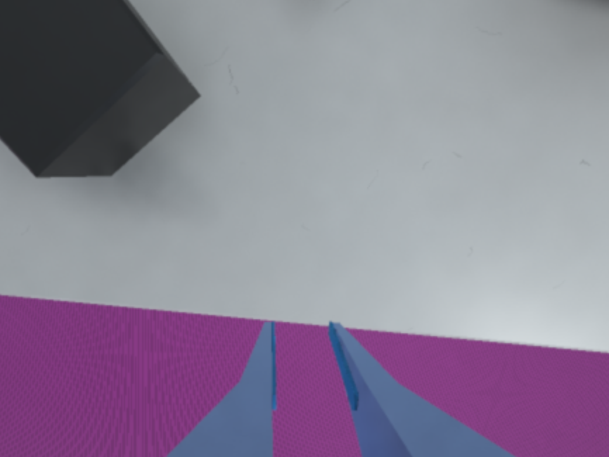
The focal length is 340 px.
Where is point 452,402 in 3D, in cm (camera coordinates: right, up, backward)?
(52.7, -64.6, -121.2)

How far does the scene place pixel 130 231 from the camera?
0.133 m

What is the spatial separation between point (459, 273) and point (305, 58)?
0.350ft

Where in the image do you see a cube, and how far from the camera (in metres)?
(44,49), 0.080 metres

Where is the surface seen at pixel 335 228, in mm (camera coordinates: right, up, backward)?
(12, -2, -143)

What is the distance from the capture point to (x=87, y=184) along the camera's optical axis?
5.08 inches

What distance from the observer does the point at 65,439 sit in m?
1.077

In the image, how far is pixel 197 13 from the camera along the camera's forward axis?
126 millimetres

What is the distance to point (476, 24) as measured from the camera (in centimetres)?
13.7

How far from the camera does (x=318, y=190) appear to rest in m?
0.140

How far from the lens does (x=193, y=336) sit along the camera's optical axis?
3.515 feet

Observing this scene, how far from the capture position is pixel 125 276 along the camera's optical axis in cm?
13.6
